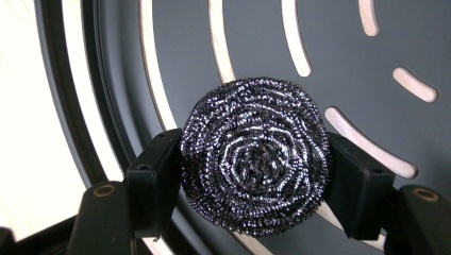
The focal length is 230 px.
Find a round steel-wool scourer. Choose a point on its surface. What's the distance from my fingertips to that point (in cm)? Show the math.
Where the fingertips would meet: pixel (243, 140), depth ≈ 11.2 cm
Round steel-wool scourer: pixel (255, 150), depth ≈ 6.8 cm
Forward = object depth - fingertip depth = 6.8 - 11.2 = -4.4 cm
Right of the fingertips ≈ 0.0 cm
Down from the fingertips ≈ 0.0 cm
Total distance = sqrt(forward^2 + right^2 + down^2) = sqrt((-4.4)^2 + 0.0^2 + 0.0^2) = 4.4 cm
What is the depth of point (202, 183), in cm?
7.2
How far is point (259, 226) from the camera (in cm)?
7.1
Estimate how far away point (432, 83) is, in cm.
12.0
